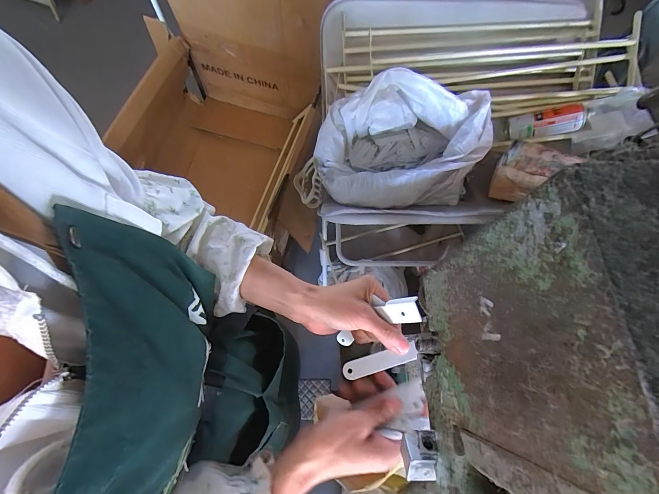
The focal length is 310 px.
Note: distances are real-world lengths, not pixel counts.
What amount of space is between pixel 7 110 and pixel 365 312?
290 mm

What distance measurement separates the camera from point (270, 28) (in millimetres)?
1112

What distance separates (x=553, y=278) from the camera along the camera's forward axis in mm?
87

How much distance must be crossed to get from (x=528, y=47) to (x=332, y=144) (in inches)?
23.90

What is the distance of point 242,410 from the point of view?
409 millimetres

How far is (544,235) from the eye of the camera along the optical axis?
0.090 metres

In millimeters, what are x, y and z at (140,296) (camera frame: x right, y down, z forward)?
(-124, 33, 204)

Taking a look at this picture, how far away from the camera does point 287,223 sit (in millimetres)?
1074

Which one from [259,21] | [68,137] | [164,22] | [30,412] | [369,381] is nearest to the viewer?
[30,412]

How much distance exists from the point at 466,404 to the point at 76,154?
0.871 ft

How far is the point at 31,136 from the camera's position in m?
0.175

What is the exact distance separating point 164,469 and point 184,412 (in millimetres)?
39

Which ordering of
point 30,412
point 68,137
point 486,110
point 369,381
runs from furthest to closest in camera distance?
point 486,110 > point 369,381 > point 68,137 > point 30,412

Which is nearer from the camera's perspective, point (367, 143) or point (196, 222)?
point (196, 222)

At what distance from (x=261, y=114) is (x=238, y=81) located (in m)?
0.191

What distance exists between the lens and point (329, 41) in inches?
34.58

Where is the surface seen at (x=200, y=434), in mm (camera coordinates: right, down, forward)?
(-149, 217, 359)

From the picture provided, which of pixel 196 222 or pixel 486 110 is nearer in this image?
pixel 196 222

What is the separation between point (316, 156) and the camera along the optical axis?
2.328 ft

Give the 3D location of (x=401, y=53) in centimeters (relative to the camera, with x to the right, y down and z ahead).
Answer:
(19.6, -53.0, 84.8)

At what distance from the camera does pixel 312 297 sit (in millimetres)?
325

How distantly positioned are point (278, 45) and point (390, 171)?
2.795 ft

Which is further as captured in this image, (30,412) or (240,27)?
(240,27)
